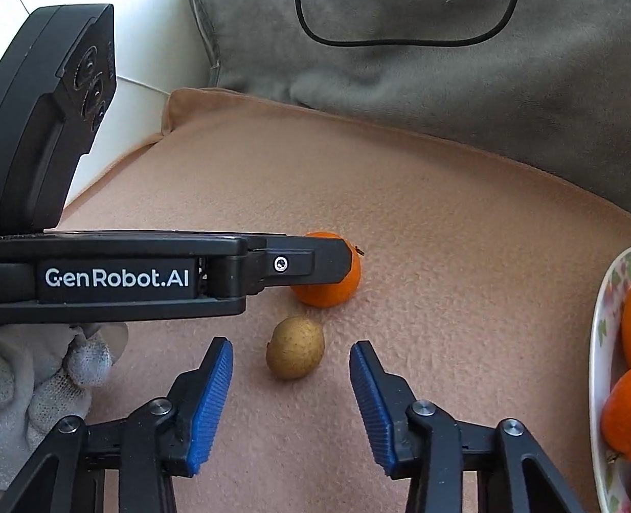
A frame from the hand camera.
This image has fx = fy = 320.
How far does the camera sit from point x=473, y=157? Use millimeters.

Close to 205 millimeters.

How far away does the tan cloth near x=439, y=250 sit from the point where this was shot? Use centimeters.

Depth: 16.8 centimeters.

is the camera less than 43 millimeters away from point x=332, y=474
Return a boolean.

false

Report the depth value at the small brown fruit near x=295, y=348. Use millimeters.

Around 125 millimeters.

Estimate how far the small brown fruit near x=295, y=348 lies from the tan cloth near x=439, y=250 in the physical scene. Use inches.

Somewhere around 3.9 inches.

